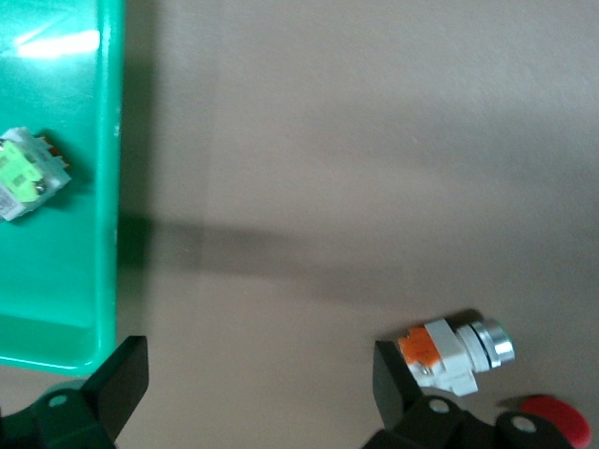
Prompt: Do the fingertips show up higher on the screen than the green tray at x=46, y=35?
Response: No.

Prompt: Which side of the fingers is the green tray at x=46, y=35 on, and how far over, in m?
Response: 0.118 meters left.

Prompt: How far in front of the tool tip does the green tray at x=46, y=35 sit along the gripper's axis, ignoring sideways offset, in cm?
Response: 5.4 centimeters.

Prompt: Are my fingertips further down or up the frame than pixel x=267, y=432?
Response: Up.

